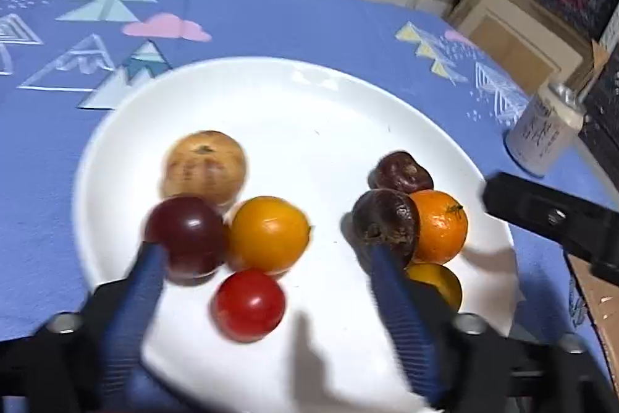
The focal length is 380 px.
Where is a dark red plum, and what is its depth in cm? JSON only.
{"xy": [185, 237], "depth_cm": 15.1}
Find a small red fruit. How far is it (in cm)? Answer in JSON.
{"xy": [248, 303], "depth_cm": 14.4}
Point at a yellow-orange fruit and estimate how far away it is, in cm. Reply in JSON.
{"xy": [268, 234], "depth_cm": 16.4}
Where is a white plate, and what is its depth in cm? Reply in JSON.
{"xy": [303, 117], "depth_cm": 28.5}
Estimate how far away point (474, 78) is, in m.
0.455
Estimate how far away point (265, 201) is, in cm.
17.4
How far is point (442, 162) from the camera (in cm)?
26.4
